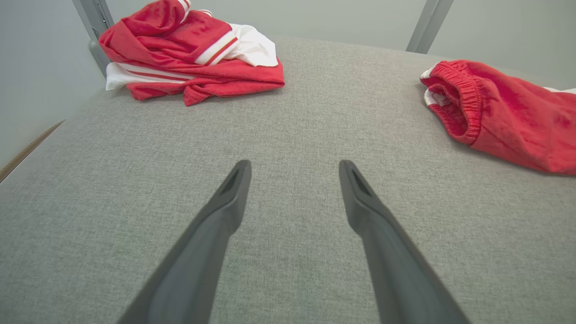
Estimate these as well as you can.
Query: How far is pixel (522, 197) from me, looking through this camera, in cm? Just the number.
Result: 19.3
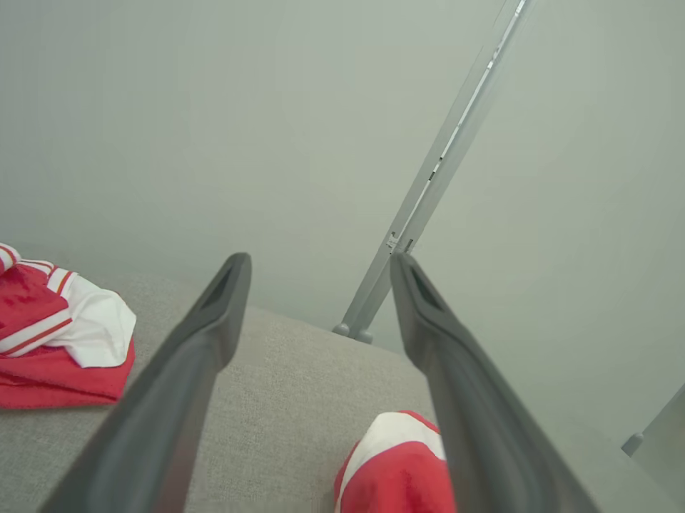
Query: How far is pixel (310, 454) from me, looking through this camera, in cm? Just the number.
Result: 31.6
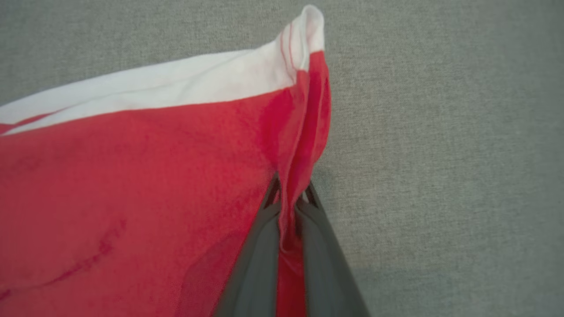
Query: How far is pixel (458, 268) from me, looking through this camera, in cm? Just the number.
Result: 11.9
